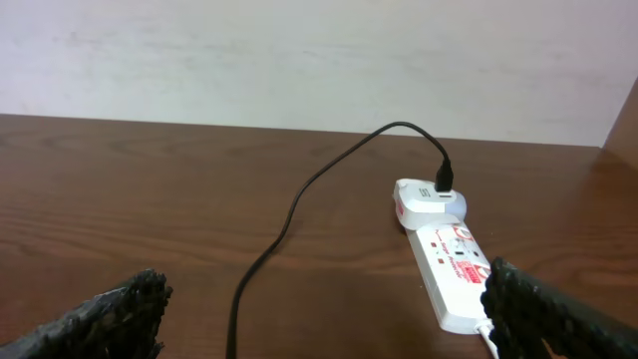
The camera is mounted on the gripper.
If a perception system reported the charger's side relative to the gripper in the camera view without error, which side would it report, right or left?
=> Right
Which image half, right or left, should the arm drop a lid in so it shares a side with the socket?
=> Right
To drag a selection box from the center of the socket to the center of the charger in top-origin pixel coordinates, would the y displacement be positive or negative?
=> Negative
